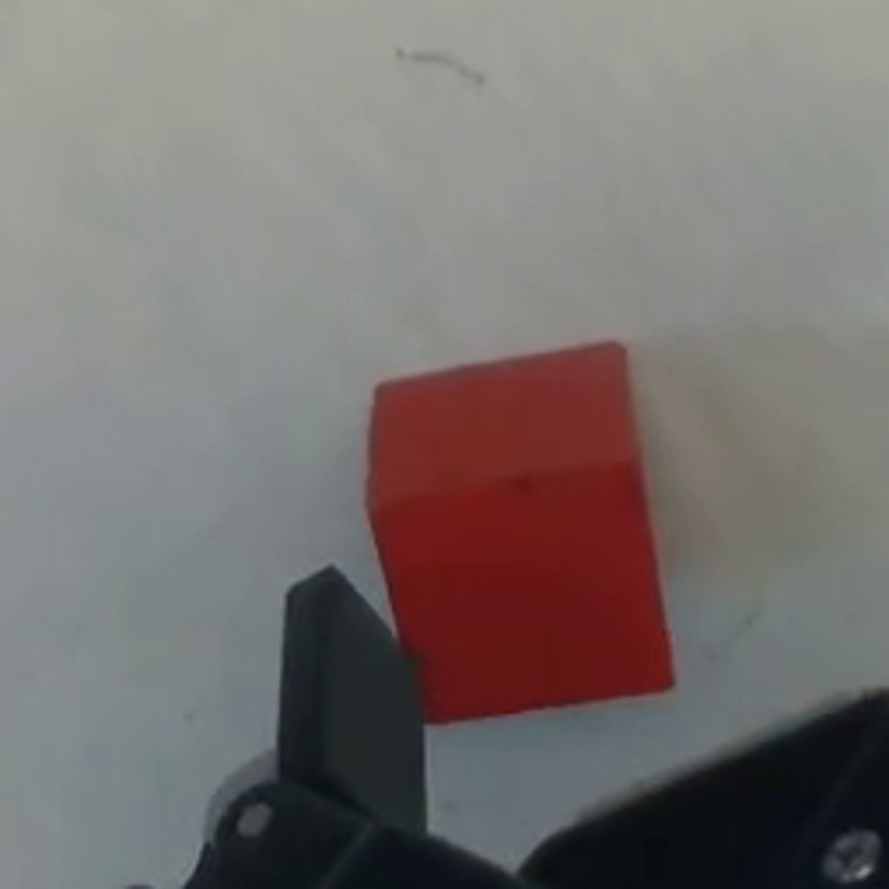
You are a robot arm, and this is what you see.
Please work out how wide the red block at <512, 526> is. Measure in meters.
0.049
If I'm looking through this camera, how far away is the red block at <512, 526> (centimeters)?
37.3
